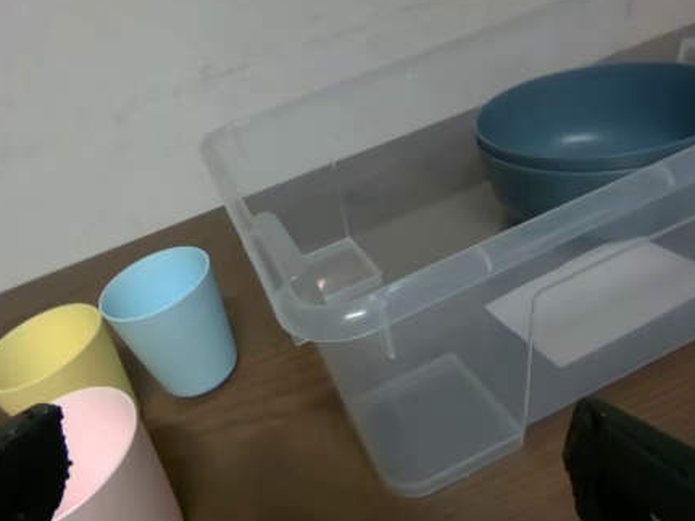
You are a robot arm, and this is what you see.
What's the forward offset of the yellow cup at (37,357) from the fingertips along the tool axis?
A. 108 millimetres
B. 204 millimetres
B

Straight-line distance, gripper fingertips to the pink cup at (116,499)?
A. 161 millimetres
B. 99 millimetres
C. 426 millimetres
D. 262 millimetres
A

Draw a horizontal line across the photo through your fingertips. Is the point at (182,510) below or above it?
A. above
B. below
B

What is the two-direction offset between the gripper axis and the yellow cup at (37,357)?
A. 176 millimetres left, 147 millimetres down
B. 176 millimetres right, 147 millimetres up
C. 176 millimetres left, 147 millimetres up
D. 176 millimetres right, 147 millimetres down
A

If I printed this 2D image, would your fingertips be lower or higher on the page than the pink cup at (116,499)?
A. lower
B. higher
B

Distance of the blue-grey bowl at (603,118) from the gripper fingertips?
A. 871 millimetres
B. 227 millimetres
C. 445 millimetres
C

